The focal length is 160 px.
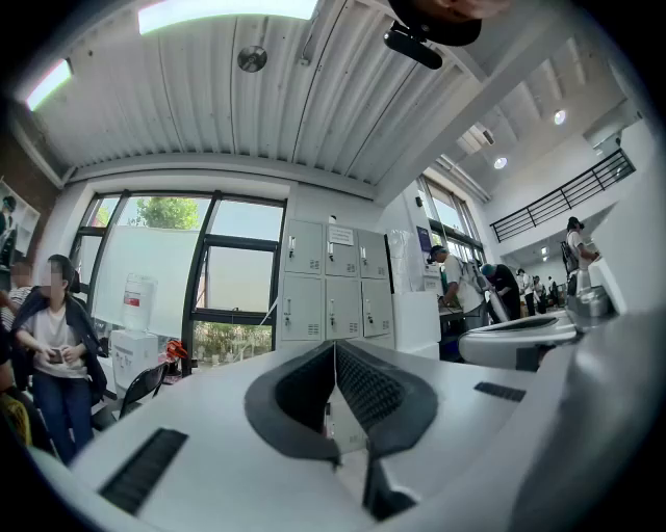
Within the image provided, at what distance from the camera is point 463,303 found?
4.571ft

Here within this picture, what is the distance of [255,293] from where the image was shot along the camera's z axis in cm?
165.1

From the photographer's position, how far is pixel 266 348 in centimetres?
153.6

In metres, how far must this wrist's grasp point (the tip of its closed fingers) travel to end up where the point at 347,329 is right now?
1.027

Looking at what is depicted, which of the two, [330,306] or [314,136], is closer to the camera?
[330,306]

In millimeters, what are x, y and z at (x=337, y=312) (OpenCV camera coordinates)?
(34, 327, 1068)

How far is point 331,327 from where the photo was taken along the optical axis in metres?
1.020

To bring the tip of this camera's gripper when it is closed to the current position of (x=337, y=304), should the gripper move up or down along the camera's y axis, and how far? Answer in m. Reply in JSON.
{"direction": "down", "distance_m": 0.226}

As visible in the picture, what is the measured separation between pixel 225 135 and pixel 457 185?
5.904 meters

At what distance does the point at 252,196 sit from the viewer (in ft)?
6.086

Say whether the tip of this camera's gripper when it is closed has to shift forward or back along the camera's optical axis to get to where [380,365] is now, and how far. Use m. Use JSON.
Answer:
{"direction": "back", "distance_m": 0.040}

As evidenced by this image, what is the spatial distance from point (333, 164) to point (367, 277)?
4.937ft

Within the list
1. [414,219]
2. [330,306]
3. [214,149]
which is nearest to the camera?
[330,306]

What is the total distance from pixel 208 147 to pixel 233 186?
59.8cm

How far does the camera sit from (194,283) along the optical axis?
51.62 inches

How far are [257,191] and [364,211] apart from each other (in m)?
1.433

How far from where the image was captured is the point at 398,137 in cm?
138.8

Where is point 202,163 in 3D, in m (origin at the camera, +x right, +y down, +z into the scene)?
(-1.535, -1.204, 1.336)

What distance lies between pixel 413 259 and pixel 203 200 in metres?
2.660

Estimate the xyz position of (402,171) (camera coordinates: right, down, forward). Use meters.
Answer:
(0.820, -1.110, 1.611)

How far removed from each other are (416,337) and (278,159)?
2.432 m

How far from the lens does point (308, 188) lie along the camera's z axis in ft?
6.071

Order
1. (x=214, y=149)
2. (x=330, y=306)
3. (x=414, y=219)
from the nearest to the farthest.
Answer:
1. (x=330, y=306)
2. (x=214, y=149)
3. (x=414, y=219)

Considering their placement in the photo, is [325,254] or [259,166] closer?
[325,254]

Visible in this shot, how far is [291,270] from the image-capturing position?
41.25 inches

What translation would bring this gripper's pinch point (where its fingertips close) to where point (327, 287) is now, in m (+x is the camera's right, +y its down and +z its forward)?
(-0.047, 0.101, 0.987)

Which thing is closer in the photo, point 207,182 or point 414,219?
point 207,182
